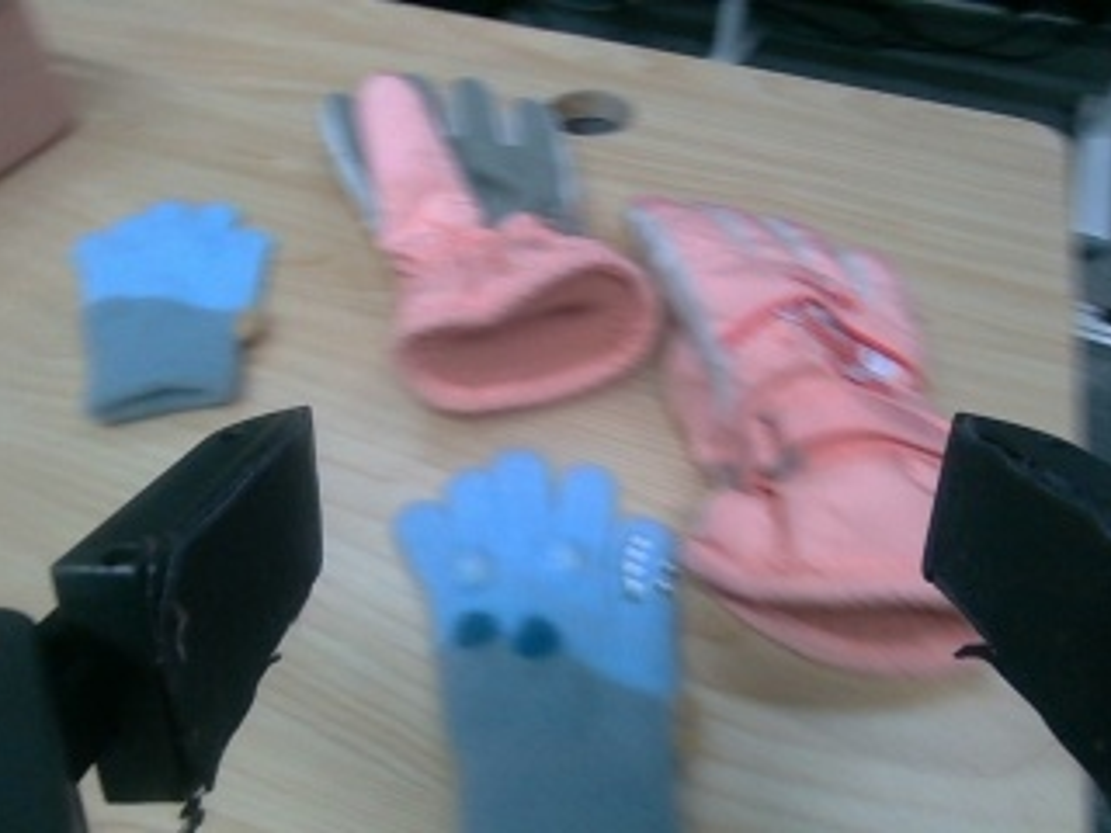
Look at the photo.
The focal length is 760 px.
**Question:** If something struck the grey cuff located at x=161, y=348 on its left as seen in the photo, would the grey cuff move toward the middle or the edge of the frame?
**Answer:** the middle

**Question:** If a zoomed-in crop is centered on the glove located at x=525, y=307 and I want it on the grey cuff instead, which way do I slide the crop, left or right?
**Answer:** left

